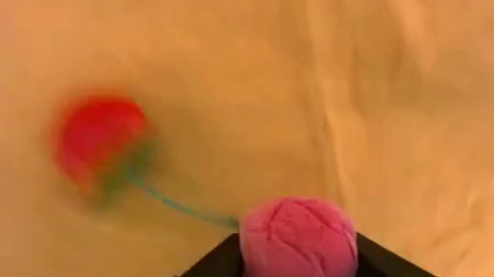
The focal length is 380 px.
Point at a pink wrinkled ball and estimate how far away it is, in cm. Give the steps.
Position in the image: (297, 232)
Opposite edges: (242, 252), (356, 252)
Apparent span = 356 − 242 = 114 px
True span ≈ 2.7 cm
Distance = focal length × true span / apparent span = 380 × 2.7 / 114 = 9.0 cm
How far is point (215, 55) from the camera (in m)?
0.097
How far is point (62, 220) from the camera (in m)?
0.101
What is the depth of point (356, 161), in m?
0.113
